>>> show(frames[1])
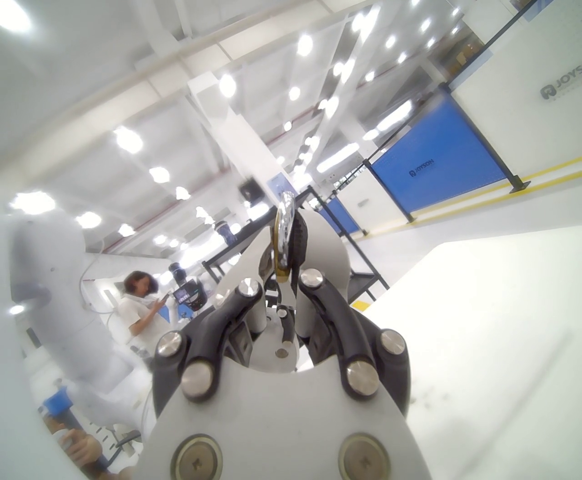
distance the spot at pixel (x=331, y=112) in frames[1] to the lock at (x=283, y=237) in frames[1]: 6.86 m
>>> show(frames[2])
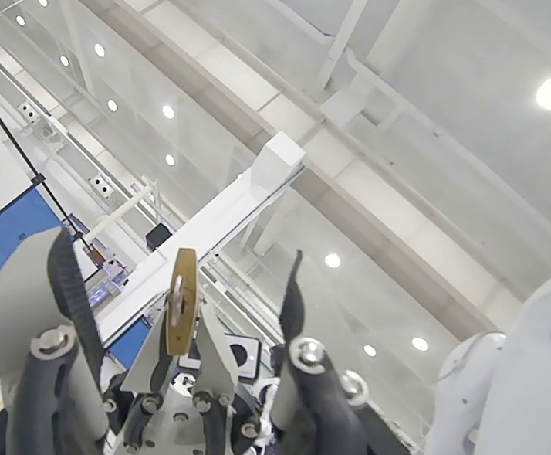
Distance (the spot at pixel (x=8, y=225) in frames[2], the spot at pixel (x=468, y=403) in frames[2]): 4.10 m
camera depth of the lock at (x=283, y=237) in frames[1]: 0.12 m
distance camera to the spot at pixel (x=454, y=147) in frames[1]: 2.18 m
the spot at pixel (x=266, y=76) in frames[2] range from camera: 6.86 m
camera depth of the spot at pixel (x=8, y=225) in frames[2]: 3.32 m
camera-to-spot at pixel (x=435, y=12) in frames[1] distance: 4.79 m
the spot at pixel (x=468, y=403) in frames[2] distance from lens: 0.43 m
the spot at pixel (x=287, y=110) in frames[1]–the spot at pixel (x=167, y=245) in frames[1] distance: 5.22 m
